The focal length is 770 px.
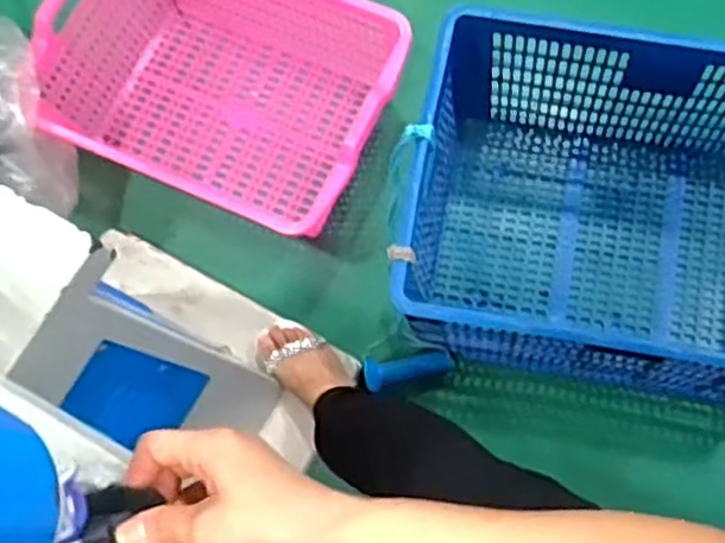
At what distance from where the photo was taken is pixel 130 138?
1272 millimetres

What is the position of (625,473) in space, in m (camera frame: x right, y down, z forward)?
(0.391, 0.300, 1.091)

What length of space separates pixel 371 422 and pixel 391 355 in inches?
13.06

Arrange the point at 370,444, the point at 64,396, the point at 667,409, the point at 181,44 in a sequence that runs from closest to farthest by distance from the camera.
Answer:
1. the point at 64,396
2. the point at 370,444
3. the point at 667,409
4. the point at 181,44

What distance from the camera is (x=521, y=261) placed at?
3.751 ft

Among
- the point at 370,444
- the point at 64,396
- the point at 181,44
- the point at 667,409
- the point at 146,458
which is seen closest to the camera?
the point at 146,458

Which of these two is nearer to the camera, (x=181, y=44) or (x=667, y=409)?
(x=667, y=409)

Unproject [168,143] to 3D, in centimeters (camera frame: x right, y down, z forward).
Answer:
(-29.7, -20.0, 126.9)

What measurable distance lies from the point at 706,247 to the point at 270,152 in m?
0.69

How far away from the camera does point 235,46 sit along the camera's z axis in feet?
4.28

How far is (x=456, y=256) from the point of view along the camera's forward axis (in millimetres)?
1152

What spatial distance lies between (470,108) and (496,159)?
0.289 feet

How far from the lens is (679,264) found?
1099 millimetres

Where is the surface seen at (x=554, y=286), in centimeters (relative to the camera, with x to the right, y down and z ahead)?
(29.1, 2.4, 112.7)

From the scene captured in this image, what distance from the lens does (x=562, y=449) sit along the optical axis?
1.11m

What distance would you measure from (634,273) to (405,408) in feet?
1.60

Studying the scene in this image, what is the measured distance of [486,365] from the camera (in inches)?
43.68

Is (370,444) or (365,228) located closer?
(370,444)

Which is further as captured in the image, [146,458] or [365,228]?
[365,228]

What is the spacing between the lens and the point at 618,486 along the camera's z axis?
109.7cm

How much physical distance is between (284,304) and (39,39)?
1.630 feet

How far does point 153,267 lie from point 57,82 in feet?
0.98

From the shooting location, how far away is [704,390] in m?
1.02
